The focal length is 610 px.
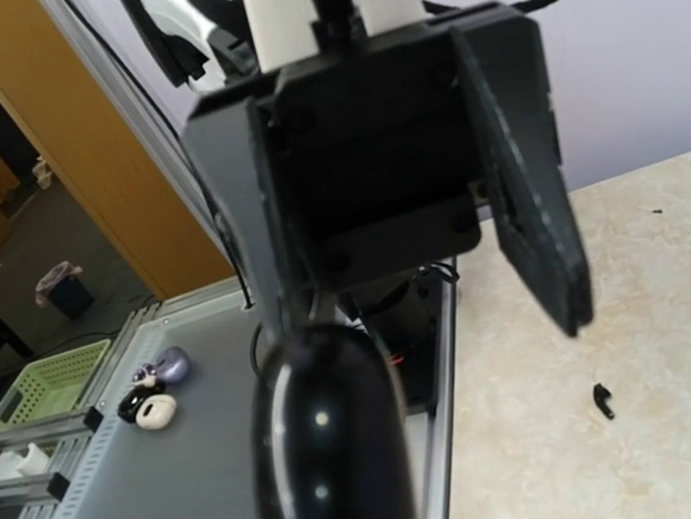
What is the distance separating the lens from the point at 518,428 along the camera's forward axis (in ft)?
1.55

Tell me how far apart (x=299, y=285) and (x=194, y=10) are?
30.2 cm

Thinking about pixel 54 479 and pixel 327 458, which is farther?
pixel 54 479

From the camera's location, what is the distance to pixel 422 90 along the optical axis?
0.483 ft

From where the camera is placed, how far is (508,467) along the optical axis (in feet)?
1.47

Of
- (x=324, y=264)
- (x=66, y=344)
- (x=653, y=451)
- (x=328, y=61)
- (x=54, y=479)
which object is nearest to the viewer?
(x=328, y=61)

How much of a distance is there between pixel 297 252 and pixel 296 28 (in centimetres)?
6.7

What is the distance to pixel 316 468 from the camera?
0.07m

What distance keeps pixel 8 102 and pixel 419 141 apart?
140.2 centimetres

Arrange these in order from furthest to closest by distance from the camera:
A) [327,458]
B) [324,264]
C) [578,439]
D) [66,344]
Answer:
1. [66,344]
2. [578,439]
3. [324,264]
4. [327,458]

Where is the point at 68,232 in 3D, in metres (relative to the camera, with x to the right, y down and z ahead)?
(-1.917, -0.190, 3.987)

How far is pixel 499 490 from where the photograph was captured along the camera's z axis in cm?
43.5

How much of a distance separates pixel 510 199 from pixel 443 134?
0.119ft

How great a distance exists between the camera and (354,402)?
8.0cm

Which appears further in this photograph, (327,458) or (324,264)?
(324,264)

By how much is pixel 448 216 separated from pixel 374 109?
0.155ft

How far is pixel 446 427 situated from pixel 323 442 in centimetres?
45.9

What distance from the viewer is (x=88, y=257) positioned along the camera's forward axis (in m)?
3.35

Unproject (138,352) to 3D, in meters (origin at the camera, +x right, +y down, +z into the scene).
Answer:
(-0.316, 0.142, 0.896)

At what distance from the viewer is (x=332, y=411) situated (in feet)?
0.26

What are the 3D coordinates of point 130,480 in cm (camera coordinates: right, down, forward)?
(-24.9, 25.6, 66.0)

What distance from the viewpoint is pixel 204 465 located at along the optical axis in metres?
0.62

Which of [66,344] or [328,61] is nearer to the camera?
[328,61]
